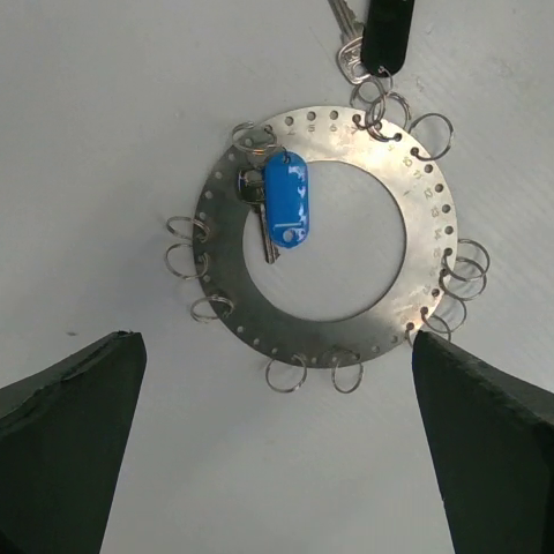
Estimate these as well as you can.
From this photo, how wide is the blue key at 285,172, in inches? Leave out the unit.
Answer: 0.8
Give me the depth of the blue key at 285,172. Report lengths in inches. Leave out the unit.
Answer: 9.8
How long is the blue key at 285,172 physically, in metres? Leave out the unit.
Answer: 0.049
